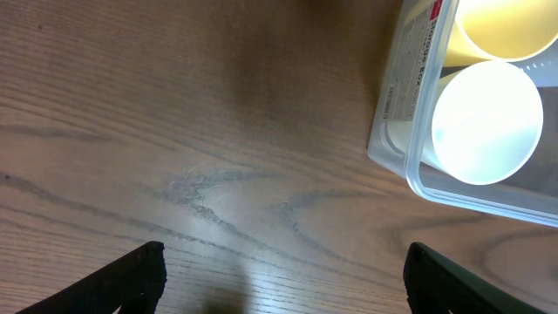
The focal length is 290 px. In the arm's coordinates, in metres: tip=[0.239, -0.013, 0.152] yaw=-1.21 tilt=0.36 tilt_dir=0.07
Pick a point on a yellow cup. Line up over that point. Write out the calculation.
Yellow cup: pixel (504, 30)
Spot straight below the gripper: (261, 177)
Error right in the picture ~ 0.164 m
Error up in the picture ~ 0.112 m
Picture right, in the arm's axes = (cos(yaw), sin(yaw)) = (cos(-1.21), sin(-1.21)) = (0.353, -0.936)
Picture up, in the arm's axes = (-sin(yaw), cos(yaw)) = (0.936, 0.353)
Move = error right * picture right + error up * picture up = 0.164 * (0.353, -0.936) + 0.112 * (0.936, 0.353) = (0.163, -0.114) m
Target = tip + move = (0.239, -0.013) + (0.163, -0.114) = (0.402, -0.127) m
Distance to move = sqrt(0.163**2 + (-0.114)**2) = 0.199 m
Lined up already (within 0.02 m)? 0.199 >= 0.02, so no
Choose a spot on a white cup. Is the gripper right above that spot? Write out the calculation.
White cup: pixel (485, 129)
Spot straight below the gripper: (261, 177)
Error right in the picture ~ 0.145 m
Error up in the picture ~ 0.045 m
Picture right, in the arm's axes = (cos(yaw), sin(yaw)) = (cos(-1.21), sin(-1.21)) = (0.353, -0.936)
Picture up, in the arm's axes = (-sin(yaw), cos(yaw)) = (0.936, 0.353)
Move = error right * picture right + error up * picture up = 0.145 * (0.353, -0.936) + 0.045 * (0.936, 0.353) = (0.093, -0.120) m
Target = tip + move = (0.239, -0.013) + (0.093, -0.120) = (0.332, -0.133) m
Distance to move = sqrt(0.093**2 + (-0.120)**2) = 0.152 m
Lined up (within 0.02 m)? 0.152 >= 0.02, so no
